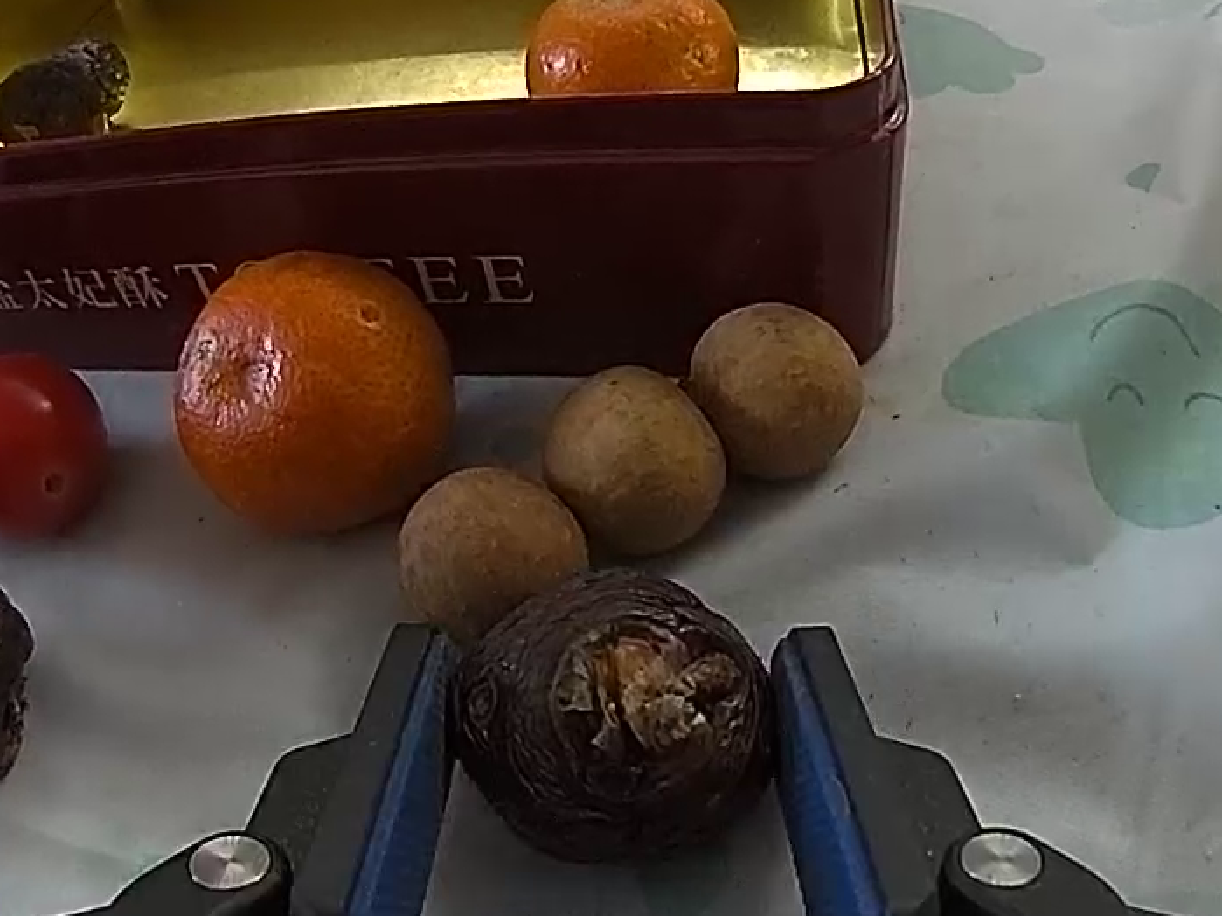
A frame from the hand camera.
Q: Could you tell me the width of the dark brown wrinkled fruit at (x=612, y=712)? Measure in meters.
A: The dark brown wrinkled fruit at (x=612, y=712) measures 0.032 m across.
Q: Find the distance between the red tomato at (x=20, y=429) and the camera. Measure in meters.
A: The distance between the lens and the red tomato at (x=20, y=429) is 0.150 m.
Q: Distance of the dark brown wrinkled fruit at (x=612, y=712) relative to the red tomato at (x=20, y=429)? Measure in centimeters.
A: The vector from the red tomato at (x=20, y=429) to the dark brown wrinkled fruit at (x=612, y=712) has a length of 10.6 cm.
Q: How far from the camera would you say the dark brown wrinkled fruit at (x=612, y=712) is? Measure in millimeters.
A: The dark brown wrinkled fruit at (x=612, y=712) lies at roughly 105 mm from the camera.
